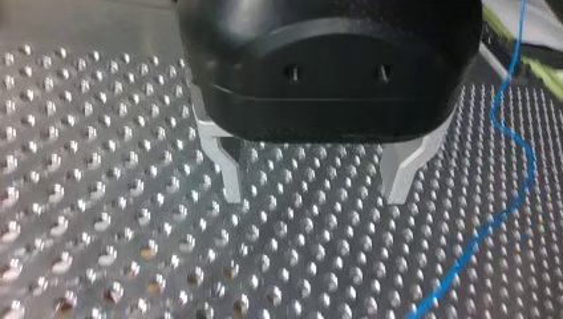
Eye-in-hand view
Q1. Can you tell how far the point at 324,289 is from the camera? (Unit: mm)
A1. ~240 mm

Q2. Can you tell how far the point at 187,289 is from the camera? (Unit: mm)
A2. ~207 mm

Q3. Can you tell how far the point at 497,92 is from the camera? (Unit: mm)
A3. ~511 mm

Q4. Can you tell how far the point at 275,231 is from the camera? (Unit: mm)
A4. ~250 mm

